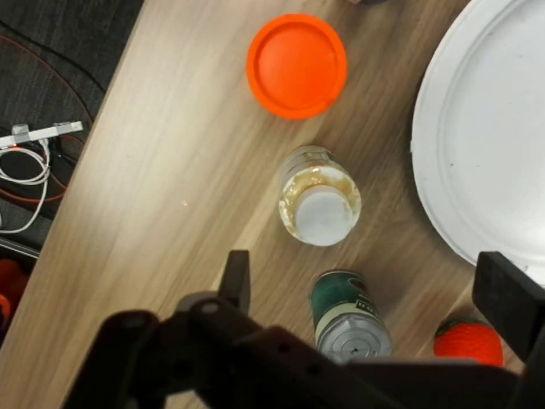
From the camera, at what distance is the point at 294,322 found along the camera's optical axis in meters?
0.317

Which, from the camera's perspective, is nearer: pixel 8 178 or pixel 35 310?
pixel 35 310

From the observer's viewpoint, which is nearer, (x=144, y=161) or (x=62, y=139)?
(x=144, y=161)

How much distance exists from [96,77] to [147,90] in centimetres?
121.2

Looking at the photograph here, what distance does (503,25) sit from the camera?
24.2 cm

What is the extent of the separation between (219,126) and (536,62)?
20.2 cm

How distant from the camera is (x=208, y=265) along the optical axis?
30.4cm

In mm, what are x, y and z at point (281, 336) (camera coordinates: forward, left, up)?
(95, -2, -30)

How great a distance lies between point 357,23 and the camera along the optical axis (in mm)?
256

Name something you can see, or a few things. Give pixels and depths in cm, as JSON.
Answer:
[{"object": "can", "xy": [339, 302], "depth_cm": 26.1}, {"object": "white-capped bottle", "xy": [319, 198], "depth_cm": 18.9}]

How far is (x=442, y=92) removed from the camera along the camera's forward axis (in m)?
0.247

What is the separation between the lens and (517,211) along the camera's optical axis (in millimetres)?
287

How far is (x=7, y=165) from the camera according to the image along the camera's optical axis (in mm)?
1426

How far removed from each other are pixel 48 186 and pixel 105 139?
133.3 centimetres

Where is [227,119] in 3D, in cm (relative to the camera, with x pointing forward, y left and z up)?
(27.4, 2.9, 5.5)

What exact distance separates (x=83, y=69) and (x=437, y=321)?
4.410ft

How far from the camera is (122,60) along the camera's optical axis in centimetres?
26.6

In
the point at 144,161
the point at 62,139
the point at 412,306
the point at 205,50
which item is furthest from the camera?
the point at 62,139
